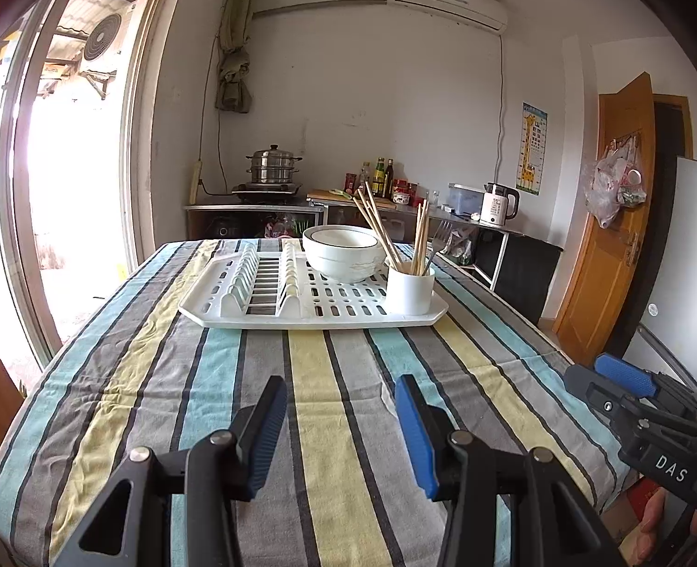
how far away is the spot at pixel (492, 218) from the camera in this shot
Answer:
139.2cm
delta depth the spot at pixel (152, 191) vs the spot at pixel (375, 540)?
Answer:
86.5cm
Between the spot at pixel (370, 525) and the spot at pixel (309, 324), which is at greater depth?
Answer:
the spot at pixel (309, 324)
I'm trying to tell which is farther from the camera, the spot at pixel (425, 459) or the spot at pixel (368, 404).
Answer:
the spot at pixel (368, 404)
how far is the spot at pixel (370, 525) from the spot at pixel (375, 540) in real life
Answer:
1.2cm
